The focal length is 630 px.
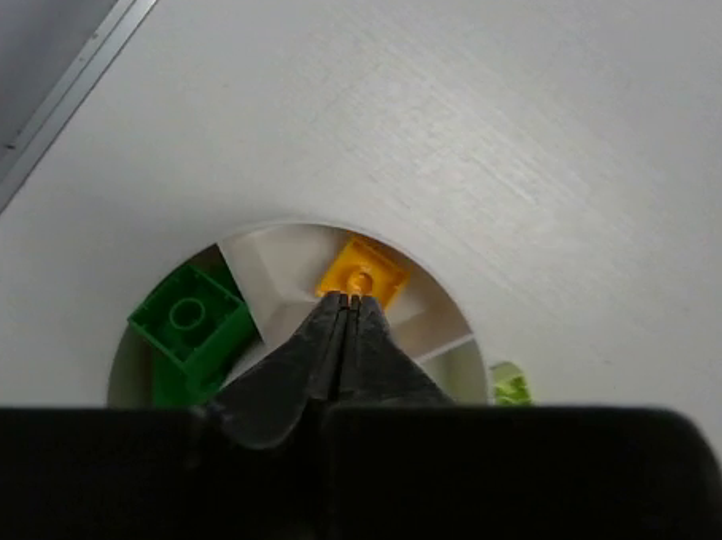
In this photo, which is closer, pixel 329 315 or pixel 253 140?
pixel 329 315

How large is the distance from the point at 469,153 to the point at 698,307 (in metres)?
0.154

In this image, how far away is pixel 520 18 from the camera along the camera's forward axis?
0.319 m

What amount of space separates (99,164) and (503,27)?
22.1 cm

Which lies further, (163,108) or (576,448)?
(163,108)

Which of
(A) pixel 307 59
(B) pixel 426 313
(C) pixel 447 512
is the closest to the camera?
(C) pixel 447 512

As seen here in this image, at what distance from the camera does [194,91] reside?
0.316 metres

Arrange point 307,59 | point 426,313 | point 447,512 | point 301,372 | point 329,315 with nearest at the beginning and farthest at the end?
1. point 447,512
2. point 301,372
3. point 329,315
4. point 426,313
5. point 307,59

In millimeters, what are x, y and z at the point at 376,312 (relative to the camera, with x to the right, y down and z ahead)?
(3, 9, 132)

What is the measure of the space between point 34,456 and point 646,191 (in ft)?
1.144

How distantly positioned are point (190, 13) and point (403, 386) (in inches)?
11.13

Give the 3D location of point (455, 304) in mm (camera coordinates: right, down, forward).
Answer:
(36, 13, 241)

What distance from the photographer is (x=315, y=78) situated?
0.318 meters

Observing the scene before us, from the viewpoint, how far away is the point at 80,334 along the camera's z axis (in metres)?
0.328

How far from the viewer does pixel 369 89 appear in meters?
0.320

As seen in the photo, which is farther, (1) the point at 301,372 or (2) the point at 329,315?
(2) the point at 329,315

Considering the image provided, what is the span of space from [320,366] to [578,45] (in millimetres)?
287

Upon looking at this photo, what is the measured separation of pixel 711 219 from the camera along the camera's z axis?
0.336 meters

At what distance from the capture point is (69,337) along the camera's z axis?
1.077ft

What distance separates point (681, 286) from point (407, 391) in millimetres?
303

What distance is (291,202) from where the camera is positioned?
12.79 inches

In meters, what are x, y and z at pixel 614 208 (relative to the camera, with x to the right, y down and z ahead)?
(0.137, -0.033, 0.333)

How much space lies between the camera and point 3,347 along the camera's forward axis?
1.075 feet
